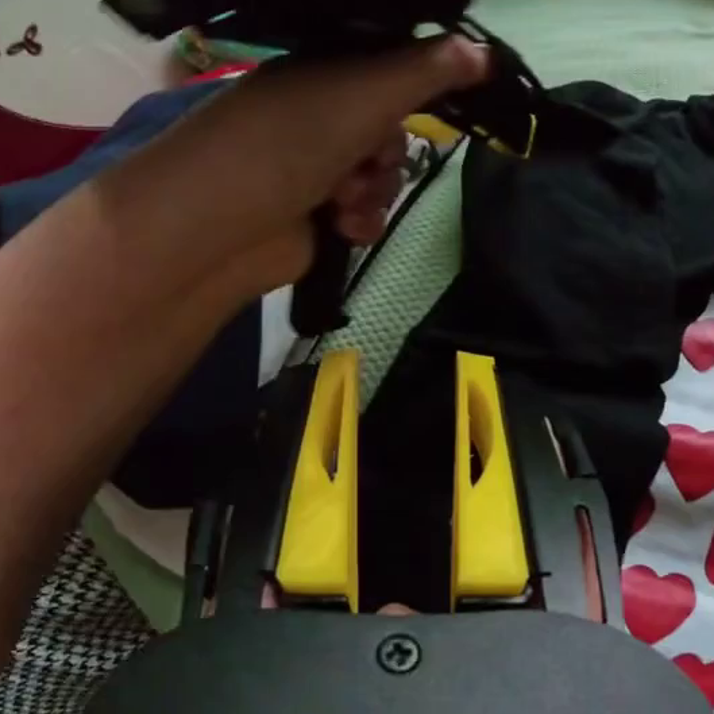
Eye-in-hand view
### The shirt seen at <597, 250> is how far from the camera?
roughly 16.4cm

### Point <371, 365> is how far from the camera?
roughly 19.6cm

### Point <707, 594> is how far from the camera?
roughly 8.5cm

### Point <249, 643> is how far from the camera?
roughly 4.5cm

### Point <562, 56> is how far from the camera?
roughly 30.6cm

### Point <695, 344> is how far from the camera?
roughly 13.4cm

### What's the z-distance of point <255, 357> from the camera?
roughly 19.6cm

